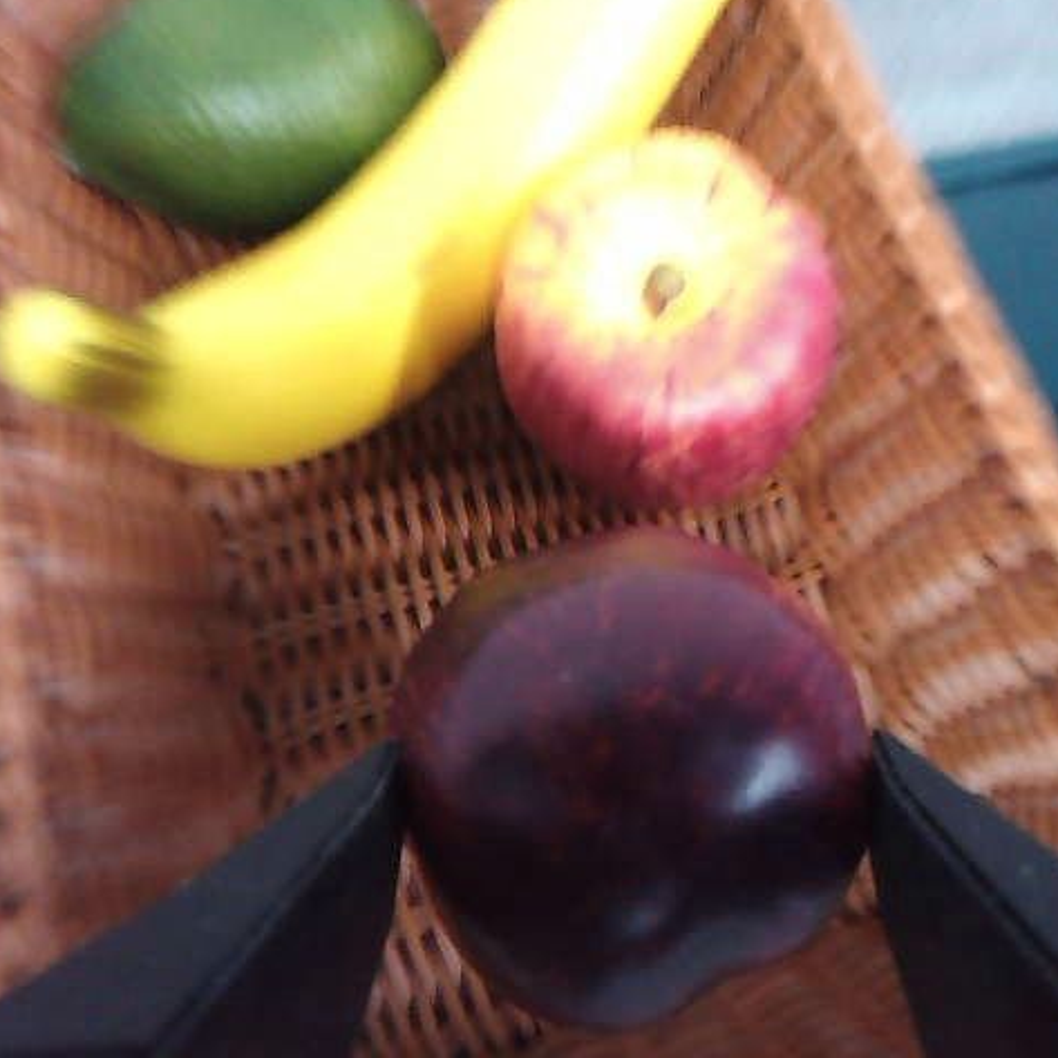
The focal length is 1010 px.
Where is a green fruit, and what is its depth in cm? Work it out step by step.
Location: (249, 92)
Opposite edges: (57, 111), (410, 111)
Size in pixels = 410 - 57 = 353 px
Actual size: about 7.7 cm
Distance from the camera = focal length * actual size / size in pixels = 1010 * 7.7 / 353 = 22.0 cm
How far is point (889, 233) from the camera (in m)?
0.21
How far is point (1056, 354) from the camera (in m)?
0.27
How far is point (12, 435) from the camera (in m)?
0.18
